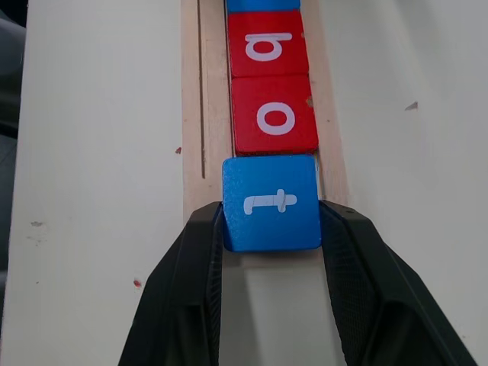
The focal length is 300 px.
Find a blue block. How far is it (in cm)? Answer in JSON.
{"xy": [270, 191], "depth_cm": 9.8}
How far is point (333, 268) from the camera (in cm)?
8.4
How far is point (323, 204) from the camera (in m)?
0.09
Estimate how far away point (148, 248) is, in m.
0.11
